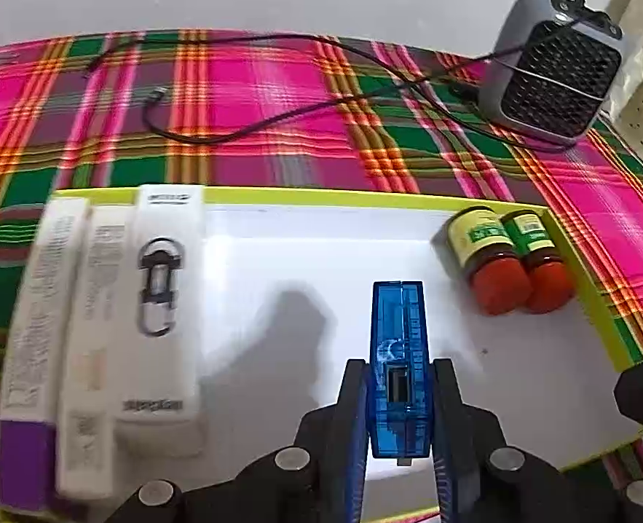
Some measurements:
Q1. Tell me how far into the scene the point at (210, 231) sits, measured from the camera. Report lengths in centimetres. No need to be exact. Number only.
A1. 22

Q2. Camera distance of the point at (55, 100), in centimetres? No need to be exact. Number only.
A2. 29

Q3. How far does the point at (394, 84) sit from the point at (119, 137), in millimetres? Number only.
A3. 245

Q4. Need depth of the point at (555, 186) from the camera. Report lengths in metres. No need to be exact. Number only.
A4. 0.33

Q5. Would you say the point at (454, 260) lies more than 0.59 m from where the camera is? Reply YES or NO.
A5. NO

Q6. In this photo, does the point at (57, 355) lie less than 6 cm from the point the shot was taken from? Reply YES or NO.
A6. NO

